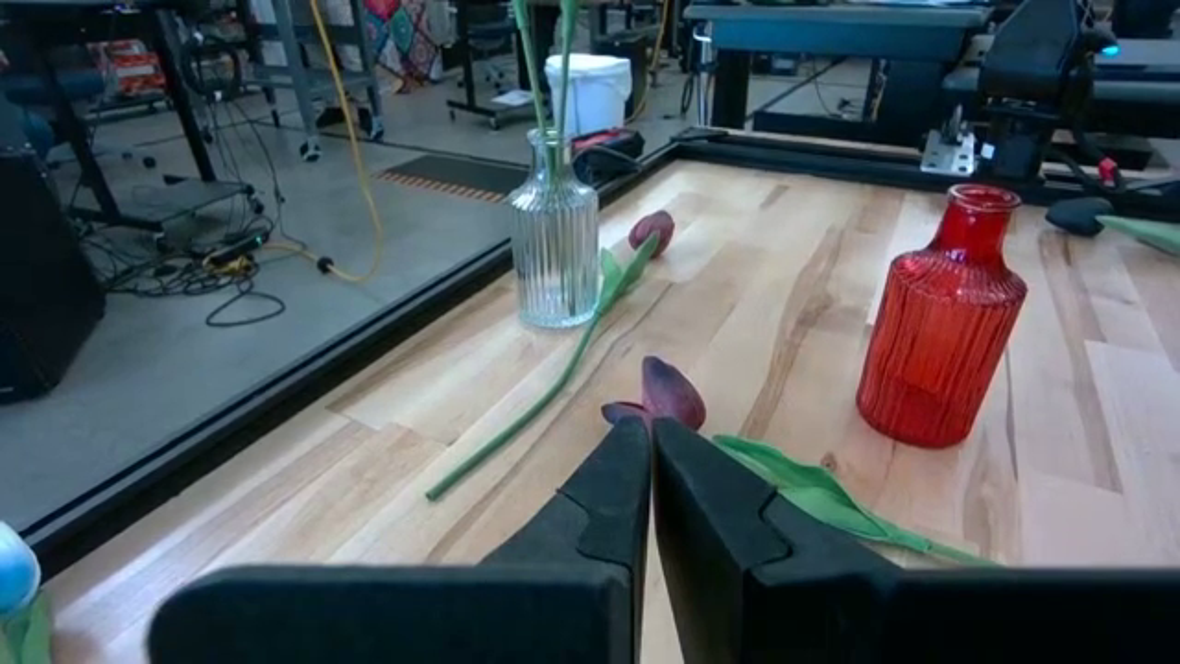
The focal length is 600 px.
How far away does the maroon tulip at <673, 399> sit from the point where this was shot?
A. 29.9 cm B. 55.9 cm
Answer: A.
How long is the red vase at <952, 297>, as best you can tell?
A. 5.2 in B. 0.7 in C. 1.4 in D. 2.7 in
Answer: A.
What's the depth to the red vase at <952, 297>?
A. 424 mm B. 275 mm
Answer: B.
